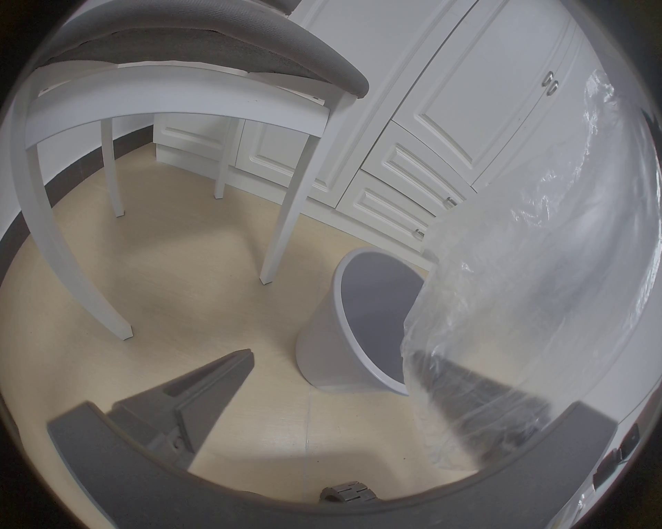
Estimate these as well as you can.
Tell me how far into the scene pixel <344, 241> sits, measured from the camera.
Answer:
Maybe 0.708 m.
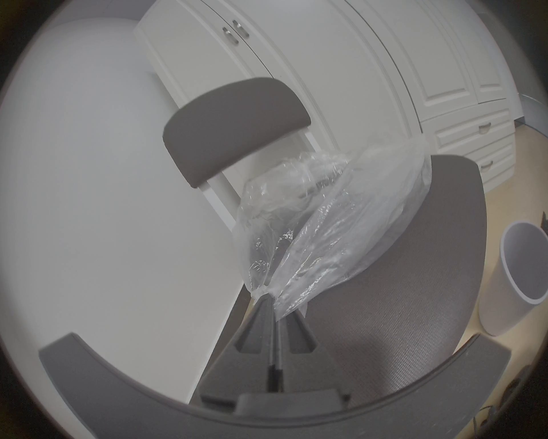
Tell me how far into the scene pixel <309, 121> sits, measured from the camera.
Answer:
Maybe 0.380 m.
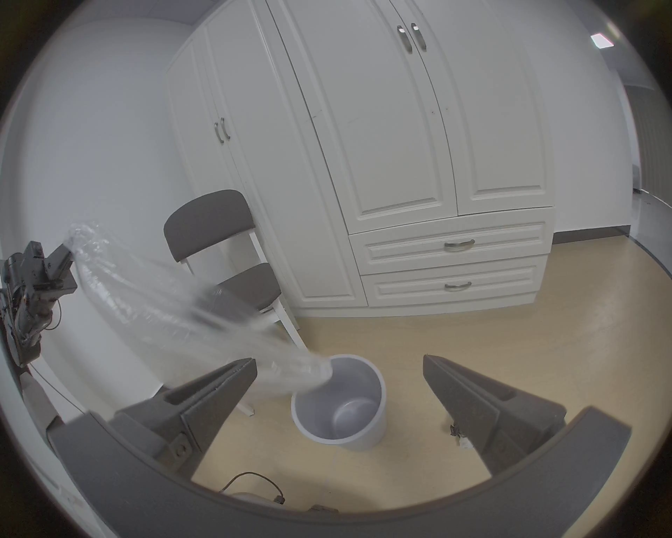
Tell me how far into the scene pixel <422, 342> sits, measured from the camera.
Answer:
Maybe 0.665 m.
